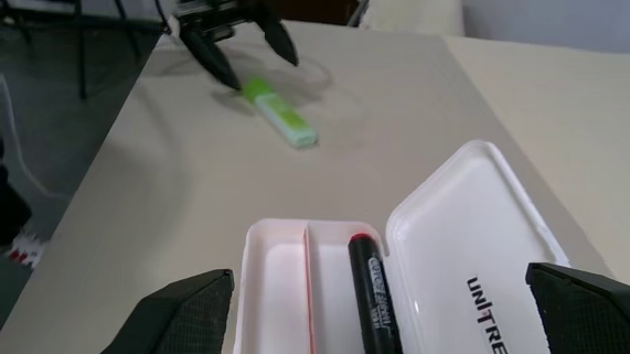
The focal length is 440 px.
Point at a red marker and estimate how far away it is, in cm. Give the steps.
Position in the image: (378, 325)
Edges: (363, 336), (398, 330)
Span in pixels = √((398 − 363)² + (336 − 330)²) = 36 px
Real span ≈ 1.9 cm
Distance = focal length × real span / span in pixels = 440 × 1.9 / 36 = 23.2 cm
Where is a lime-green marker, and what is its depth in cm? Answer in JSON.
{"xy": [273, 106], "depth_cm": 39.6}
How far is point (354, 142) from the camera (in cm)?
38.3
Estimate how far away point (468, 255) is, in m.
0.219
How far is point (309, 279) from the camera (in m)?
0.261
